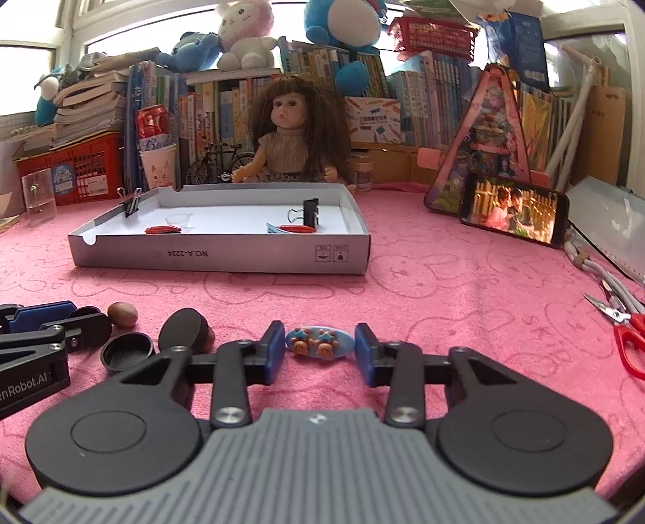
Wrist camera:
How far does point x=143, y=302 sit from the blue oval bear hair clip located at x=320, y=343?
~5.7 inches
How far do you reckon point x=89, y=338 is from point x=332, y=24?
About 27.1 inches.
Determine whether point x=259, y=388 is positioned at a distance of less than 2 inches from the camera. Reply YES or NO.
NO.
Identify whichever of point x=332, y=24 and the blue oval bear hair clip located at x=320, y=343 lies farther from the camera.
It's point x=332, y=24.
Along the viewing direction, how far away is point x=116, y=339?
The depth is 5.6 inches.
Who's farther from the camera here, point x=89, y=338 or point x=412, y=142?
Farther: point x=412, y=142
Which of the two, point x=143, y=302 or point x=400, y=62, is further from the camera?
I'd go with point x=400, y=62.
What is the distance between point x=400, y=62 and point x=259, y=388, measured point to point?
Roughly 30.8 inches in a straight line.
